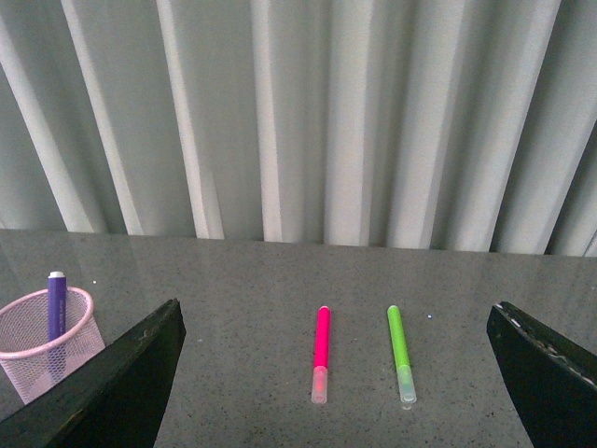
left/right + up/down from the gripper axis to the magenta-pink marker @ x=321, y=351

right by 17mm and down by 259mm

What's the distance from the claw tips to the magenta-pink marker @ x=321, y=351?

338mm

